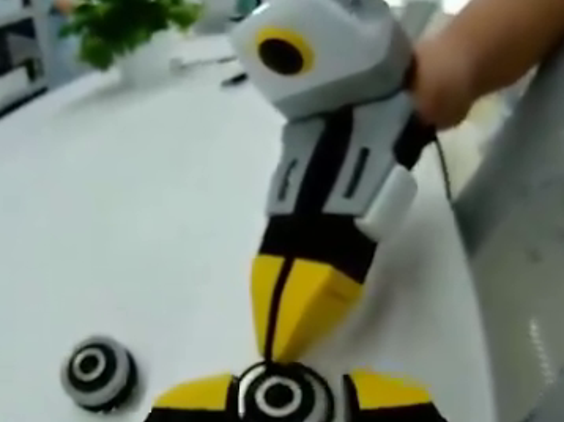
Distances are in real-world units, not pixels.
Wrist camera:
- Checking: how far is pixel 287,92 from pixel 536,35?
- About 18.7 cm apart.
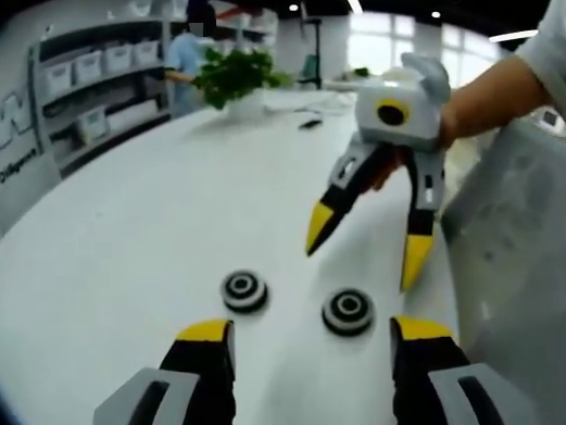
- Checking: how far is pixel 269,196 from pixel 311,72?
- About 191.7 cm apart.
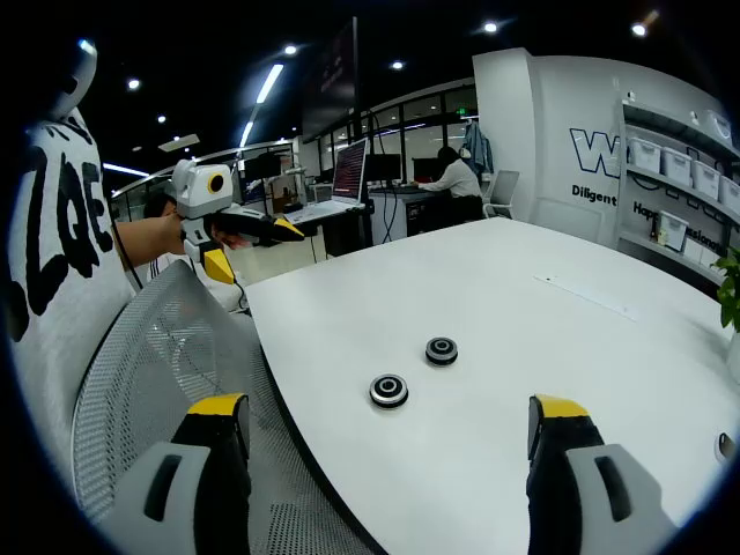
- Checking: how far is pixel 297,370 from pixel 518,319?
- About 35.7 cm apart.
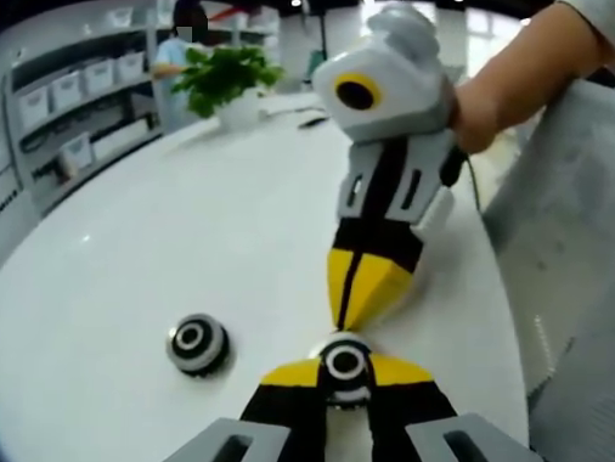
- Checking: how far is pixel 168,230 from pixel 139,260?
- About 5.8 cm apart.
